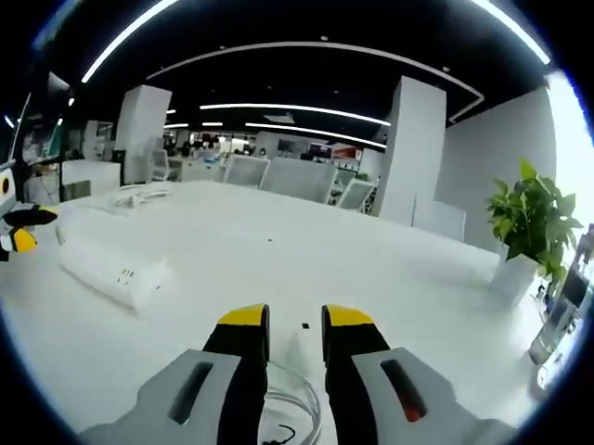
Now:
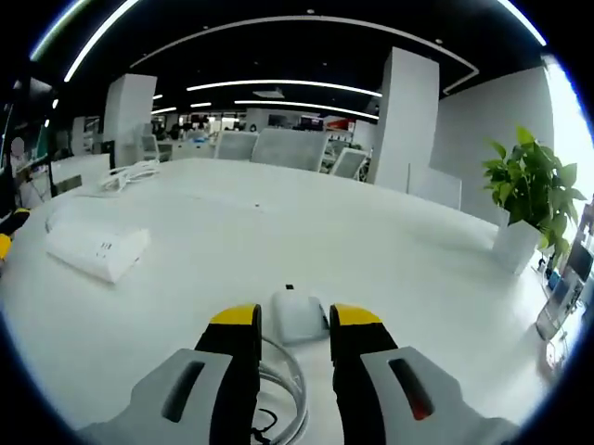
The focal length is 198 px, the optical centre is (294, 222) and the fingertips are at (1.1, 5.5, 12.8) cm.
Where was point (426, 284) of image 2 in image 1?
[427, 315]
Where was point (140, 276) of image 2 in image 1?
[159, 305]
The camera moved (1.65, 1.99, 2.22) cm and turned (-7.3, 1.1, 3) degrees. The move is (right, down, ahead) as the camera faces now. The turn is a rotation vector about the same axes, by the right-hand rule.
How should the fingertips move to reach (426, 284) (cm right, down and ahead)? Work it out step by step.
Match in image 1: (427, 315)
Lens distortion: too large to triangulate
Depth ≈ 22.9 cm
Right of the camera ≈ 19.0 cm
Down from the camera ≈ 8.9 cm
From the fingertips = (right, down, depth) - fingertips = (19.0, 8.9, 22.9) - (1.1, 5.5, 12.8) = (17.9, 3.4, 10.1) cm
If I closed now, would that point be between the fingertips? no
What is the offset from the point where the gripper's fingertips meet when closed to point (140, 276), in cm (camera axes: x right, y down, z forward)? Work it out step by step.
Match in image 1: (159, 305)
Lens distortion: too large to triangulate
Depth ≈ 16.1 cm
Right of the camera ≈ -16.8 cm
Down from the camera ≈ 5.9 cm
From the fingertips = (right, down, depth) - fingertips = (-16.8, 5.9, 16.1) - (1.1, 5.5, 12.8) = (-17.9, 0.4, 3.3) cm
If I closed now, would that point be between the fingertips? no
